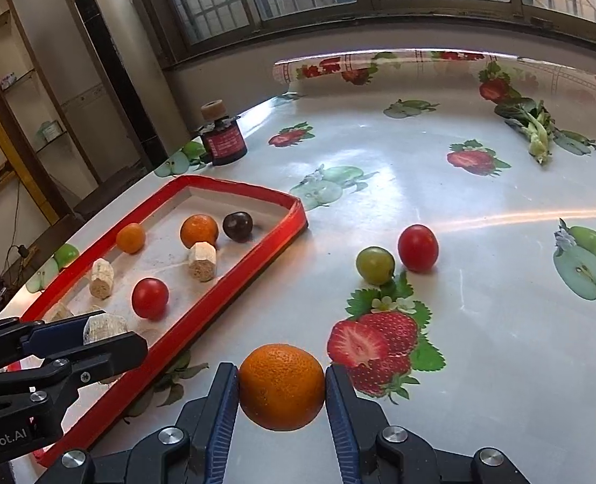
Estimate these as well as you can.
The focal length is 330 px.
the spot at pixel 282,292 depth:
24.8 centimeters
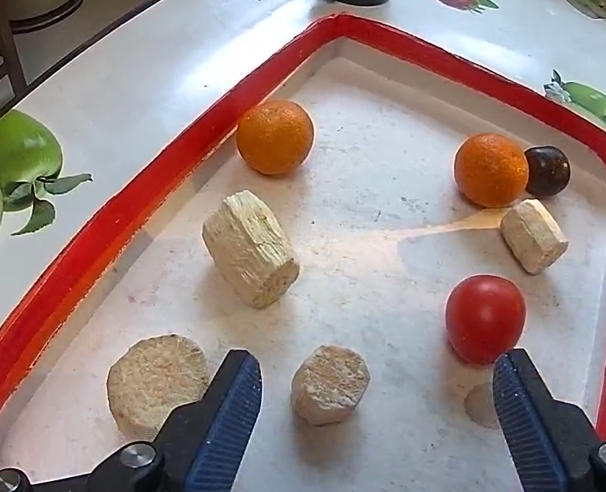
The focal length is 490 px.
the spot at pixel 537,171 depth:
22.3 centimeters
